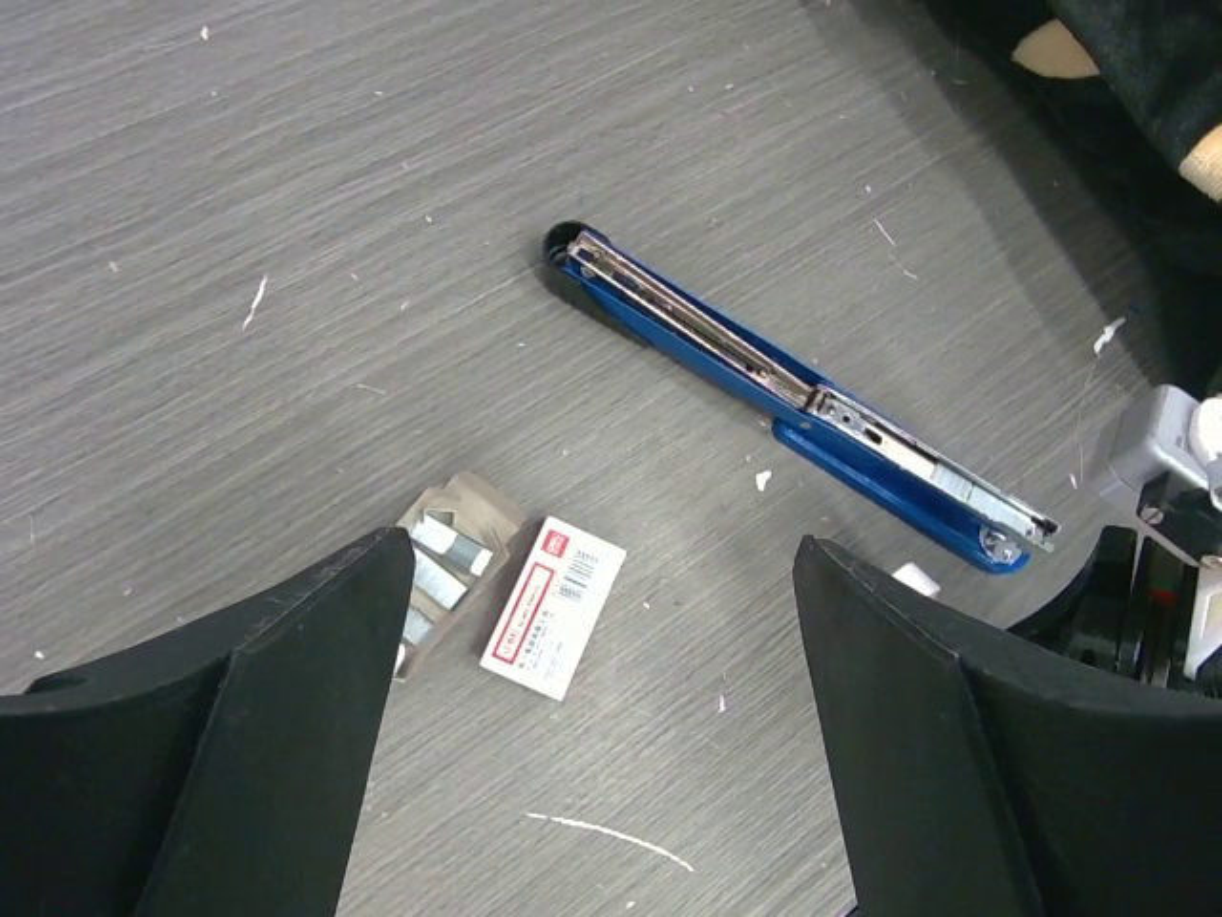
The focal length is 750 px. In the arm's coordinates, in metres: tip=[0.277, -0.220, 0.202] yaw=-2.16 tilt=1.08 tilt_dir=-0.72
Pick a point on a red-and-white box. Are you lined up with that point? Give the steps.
Red-and-white box: at (562, 591)
Going straight down, the gripper lands at: (505, 574)
Gap right in the picture ~ 0.022 m
Gap up in the picture ~ -0.007 m
Picture right, in the arm's axes = (cos(yaw), sin(yaw)) = (cos(-2.16), sin(-2.16)) = (-0.556, -0.831)
Picture up, in the arm's axes = (-sin(yaw), cos(yaw)) = (0.831, -0.556)
Move = gap right * picture right + gap up * picture up = 0.022 * (-0.556, -0.831) + (-0.007) * (0.831, -0.556) = (-0.018, -0.014) m
Target = tip + move = (0.277, -0.220) + (-0.018, -0.014) = (0.259, -0.234) m
Length of the move = sqrt((-0.018)**2 + (-0.014)**2) = 0.023 m
Lined up (within 0.02 m)? 0.023 >= 0.02, so no
